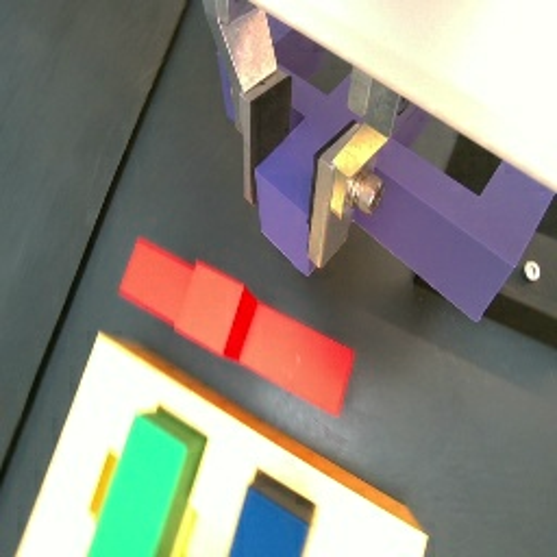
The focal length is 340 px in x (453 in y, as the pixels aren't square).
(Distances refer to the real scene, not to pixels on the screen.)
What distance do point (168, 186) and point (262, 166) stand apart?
0.19 metres

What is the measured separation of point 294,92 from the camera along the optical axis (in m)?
0.17

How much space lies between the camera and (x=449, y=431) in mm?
243

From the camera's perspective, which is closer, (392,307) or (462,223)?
(462,223)

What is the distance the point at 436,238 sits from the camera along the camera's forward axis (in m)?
0.14

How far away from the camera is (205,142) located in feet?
1.04

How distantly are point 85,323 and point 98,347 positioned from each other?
80 millimetres

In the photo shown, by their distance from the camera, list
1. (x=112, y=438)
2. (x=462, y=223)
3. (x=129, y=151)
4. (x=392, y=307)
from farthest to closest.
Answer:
(x=129, y=151), (x=392, y=307), (x=112, y=438), (x=462, y=223)

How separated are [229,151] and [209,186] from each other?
3.0 centimetres

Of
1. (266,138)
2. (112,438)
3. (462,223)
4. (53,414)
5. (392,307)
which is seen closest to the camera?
(462,223)

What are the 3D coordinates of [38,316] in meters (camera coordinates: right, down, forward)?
(-0.203, 0.023, 0.292)

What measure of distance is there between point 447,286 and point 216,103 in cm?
25.2

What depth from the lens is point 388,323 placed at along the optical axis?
26.3 cm

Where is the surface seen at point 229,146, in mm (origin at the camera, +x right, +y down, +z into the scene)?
(-39, -93, 313)

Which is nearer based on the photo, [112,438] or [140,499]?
[140,499]

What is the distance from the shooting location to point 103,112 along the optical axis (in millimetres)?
307

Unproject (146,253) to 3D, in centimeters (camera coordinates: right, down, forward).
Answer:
(-8.6, -1.4, 23.3)

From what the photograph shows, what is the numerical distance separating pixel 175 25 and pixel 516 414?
38.9cm

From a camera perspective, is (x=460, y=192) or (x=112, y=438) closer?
(x=460, y=192)

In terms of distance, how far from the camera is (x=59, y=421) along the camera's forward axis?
29.4 centimetres

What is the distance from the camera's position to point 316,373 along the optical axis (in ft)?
0.66

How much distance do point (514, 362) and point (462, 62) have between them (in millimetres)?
242

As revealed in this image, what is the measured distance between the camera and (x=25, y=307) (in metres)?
0.29
